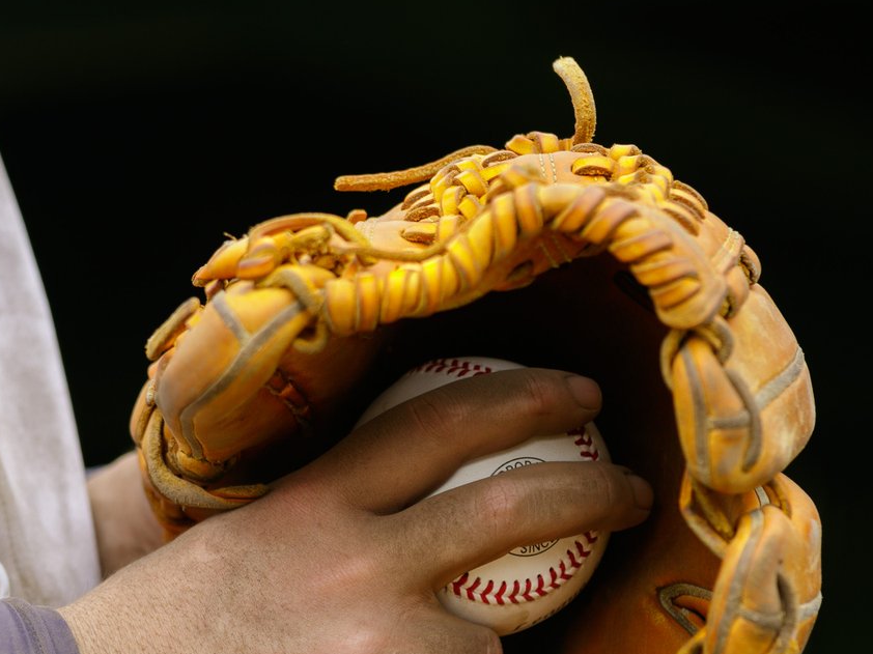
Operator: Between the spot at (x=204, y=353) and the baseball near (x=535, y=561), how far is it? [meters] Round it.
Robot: 0.11
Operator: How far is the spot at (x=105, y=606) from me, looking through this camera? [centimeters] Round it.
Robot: 44
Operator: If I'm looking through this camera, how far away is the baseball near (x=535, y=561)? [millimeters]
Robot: 468
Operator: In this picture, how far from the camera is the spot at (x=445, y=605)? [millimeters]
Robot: 469
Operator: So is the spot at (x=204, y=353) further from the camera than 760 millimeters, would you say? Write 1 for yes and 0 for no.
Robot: 0
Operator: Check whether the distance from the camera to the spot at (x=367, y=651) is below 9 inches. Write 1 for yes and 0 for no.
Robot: 0
